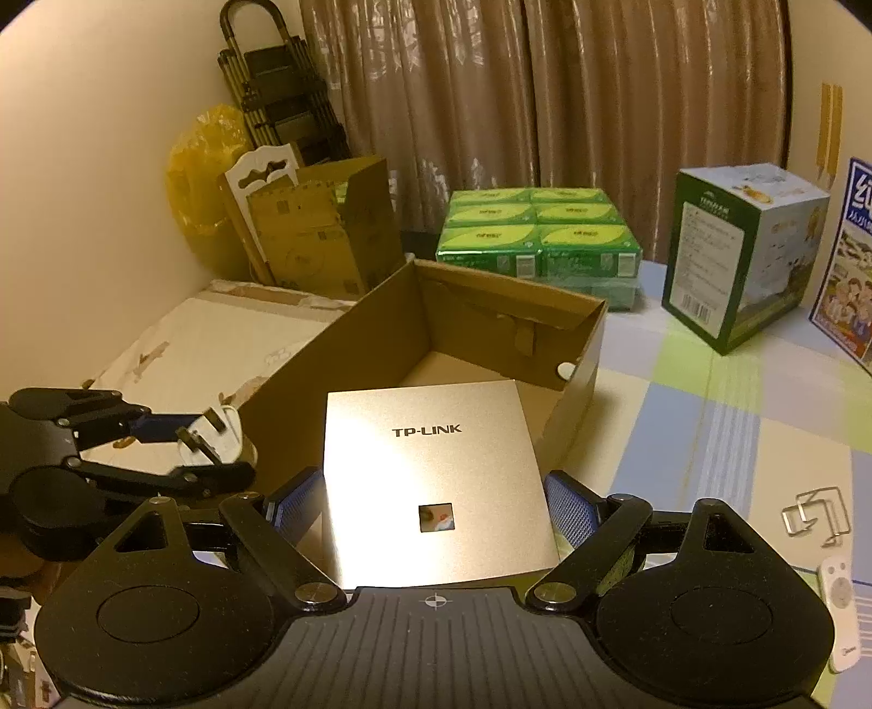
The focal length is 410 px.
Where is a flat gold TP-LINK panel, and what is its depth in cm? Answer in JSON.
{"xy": [430, 468], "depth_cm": 14.1}
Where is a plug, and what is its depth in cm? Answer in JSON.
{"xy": [223, 439], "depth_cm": 22.1}
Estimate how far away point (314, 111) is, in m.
1.538
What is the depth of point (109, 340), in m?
1.167
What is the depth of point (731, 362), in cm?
41.6
